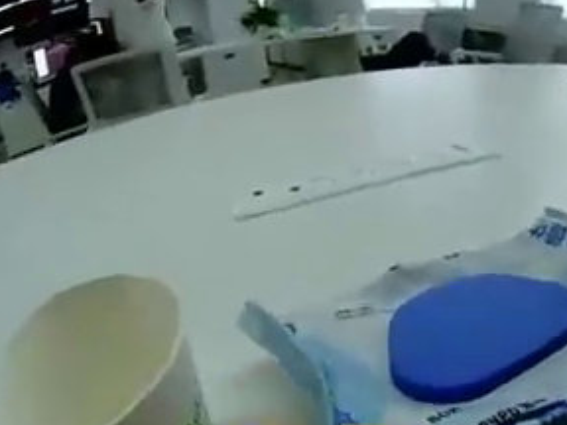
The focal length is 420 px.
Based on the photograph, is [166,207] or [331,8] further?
[331,8]

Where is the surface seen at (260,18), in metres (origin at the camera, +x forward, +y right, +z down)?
(3.309, -0.217, -1.670)

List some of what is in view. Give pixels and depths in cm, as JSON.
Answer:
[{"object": "white round bench", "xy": [237, 142], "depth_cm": 55.0}, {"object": "blue oval lid", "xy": [483, 341], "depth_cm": 15.4}]

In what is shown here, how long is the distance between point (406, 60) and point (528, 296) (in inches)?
98.20

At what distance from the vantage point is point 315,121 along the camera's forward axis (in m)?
0.595

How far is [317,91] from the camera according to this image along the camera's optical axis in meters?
0.800

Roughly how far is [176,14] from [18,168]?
18.279ft

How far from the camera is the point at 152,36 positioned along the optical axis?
2226 millimetres

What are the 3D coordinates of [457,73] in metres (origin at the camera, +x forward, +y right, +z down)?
(0.900, 0.409, -0.342)

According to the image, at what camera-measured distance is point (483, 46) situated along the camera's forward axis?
7.384ft

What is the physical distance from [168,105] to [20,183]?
1.248 metres

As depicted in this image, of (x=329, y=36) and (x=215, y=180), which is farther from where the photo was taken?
(x=329, y=36)

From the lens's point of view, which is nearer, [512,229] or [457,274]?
[457,274]

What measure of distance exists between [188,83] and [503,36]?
6.976 feet

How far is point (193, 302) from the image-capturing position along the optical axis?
0.253 metres

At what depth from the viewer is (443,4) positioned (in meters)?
3.108

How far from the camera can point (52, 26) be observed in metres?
2.551

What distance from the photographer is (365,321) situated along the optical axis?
7.24 inches
